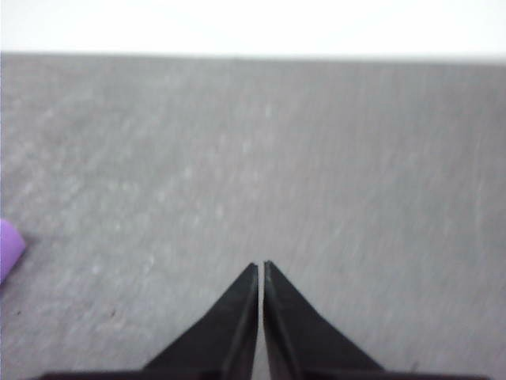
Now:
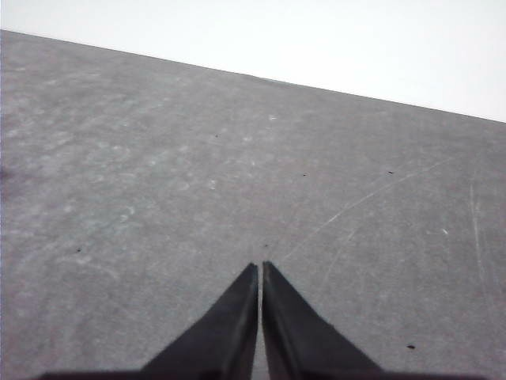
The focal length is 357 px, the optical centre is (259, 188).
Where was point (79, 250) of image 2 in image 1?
[115, 312]
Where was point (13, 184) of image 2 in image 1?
[42, 249]
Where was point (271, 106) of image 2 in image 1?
[266, 94]
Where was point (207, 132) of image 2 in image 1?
[207, 145]
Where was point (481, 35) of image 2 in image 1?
out of view
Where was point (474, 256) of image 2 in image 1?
[478, 250]
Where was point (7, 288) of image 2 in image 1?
[65, 364]
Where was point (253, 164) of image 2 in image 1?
[256, 177]
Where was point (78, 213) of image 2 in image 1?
[106, 271]
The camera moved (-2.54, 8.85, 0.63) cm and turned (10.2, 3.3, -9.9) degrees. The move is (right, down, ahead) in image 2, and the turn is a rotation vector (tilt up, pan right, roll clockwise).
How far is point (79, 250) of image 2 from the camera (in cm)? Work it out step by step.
Match in image 1: (115, 312)
Lens distortion: small
Without the rotation = (115, 312) rotated by (-10.2, -3.3, 9.9) degrees = (51, 361)
Shift in y = 361 - 250 = 111 px
Pixels from centre = 361 - 188 = 173 px
Depth = (focal length * move down - pixels from centre * move ahead) / shift = (357 * 8.85 - 173 * 0.63) / 111 = (3159.45 - 108.99) / 111 = 3050.46 / 111 = 27.5 cm
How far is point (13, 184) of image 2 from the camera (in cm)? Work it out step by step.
Match in image 1: (42, 249)
Lens distortion: small
Without the rotation = (42, 249) rotated by (-10.2, -3.3, 9.9) degrees = (-10, 277)
Shift in y = 277 - 184 = 93 px
Pixels from centre = 277 - 188 = 89 px
Depth = (focal length * move down - pixels from centre * move ahead) / shift = (357 * 8.85 - 89 * 0.63) / 93 = (3159.45 - 56.07) / 93 = 3103.38 / 93 = 33.4 cm
